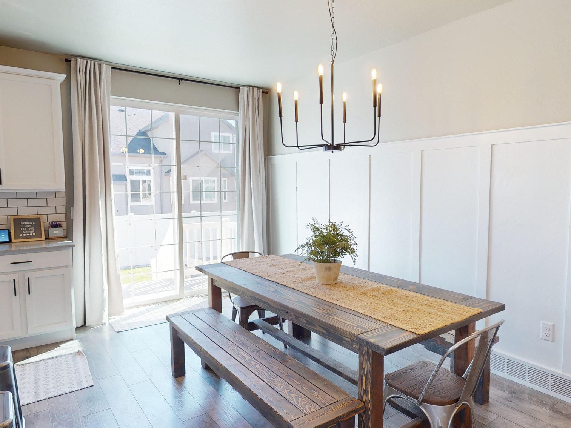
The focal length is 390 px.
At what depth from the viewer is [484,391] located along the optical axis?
244cm

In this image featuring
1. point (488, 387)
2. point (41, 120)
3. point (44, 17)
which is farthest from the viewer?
point (41, 120)

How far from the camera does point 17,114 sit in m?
3.55

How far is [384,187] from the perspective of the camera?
3595 millimetres

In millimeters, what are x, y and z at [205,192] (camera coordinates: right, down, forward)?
(-990, -277, 4998)

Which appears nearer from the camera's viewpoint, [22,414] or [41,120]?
[22,414]

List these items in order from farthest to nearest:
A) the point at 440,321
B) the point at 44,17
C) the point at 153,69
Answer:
the point at 153,69 → the point at 44,17 → the point at 440,321

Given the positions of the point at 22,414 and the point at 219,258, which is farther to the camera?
the point at 219,258

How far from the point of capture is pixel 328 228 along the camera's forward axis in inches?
97.0

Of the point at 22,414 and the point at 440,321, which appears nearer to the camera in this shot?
the point at 440,321

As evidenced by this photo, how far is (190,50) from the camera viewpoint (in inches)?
147

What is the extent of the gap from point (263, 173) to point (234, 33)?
7.01ft

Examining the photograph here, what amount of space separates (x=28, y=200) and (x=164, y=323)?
1750 mm

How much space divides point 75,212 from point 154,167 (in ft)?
3.29

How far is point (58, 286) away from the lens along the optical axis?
3.63 meters

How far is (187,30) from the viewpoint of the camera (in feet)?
10.7

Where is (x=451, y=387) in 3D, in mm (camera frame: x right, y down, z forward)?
(837, 871, 1888)

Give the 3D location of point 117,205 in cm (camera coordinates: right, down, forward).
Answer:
(-184, -9, 445)

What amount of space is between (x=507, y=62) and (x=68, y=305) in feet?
13.7

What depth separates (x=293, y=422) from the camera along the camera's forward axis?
1562mm

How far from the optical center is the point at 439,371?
2.01 metres

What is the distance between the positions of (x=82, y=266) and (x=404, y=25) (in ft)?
12.4

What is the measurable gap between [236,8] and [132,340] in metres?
2.98
